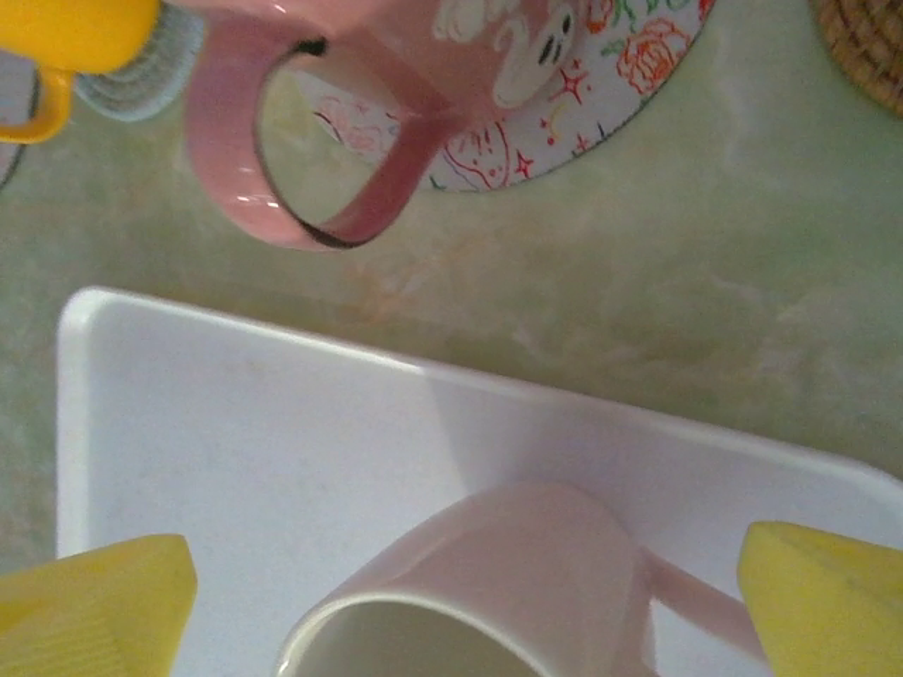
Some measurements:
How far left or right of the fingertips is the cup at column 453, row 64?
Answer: 0.002 m to the left
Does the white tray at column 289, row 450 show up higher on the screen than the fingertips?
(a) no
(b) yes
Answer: (b)
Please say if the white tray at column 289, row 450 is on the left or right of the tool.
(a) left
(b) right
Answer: (a)
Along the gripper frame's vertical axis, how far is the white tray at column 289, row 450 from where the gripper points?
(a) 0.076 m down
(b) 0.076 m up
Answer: (a)
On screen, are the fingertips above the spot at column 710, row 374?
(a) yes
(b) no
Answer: (b)
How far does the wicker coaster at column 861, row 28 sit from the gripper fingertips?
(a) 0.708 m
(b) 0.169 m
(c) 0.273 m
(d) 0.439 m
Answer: (b)
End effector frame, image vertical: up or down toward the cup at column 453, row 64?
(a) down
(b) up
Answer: (b)
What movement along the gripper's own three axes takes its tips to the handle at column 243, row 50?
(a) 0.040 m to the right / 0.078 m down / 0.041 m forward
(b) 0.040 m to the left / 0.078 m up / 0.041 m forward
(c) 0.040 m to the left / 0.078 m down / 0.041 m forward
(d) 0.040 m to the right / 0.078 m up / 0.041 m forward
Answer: (b)
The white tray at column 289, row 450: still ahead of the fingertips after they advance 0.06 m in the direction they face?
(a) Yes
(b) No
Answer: (a)
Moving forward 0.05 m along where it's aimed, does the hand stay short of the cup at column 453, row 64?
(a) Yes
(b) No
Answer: (a)
